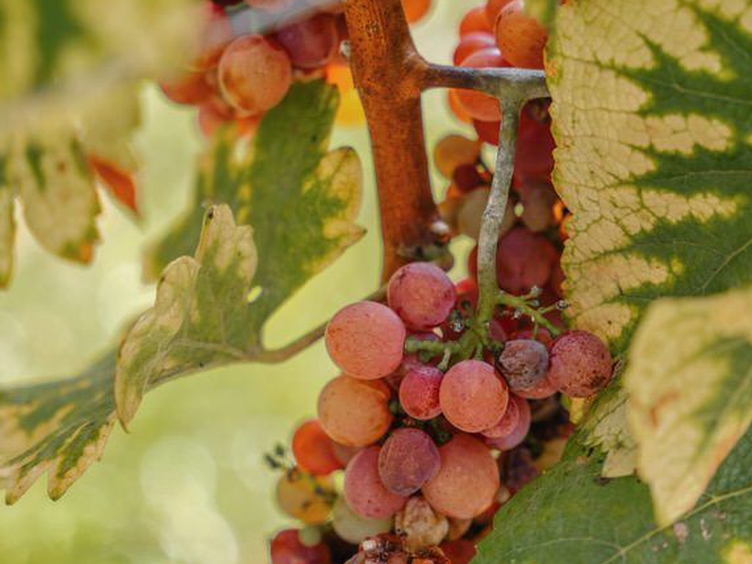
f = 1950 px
Prompt: Tell me the distance between the camera and the pink grape at 463,479. Round it. Spell it out.
Response: thirty-eight centimetres

Prompt: Estimate the true distance between the grape stem at 402,120 and the bunch of grapes at 417,467. Round it. Spell it out.
Response: seven centimetres

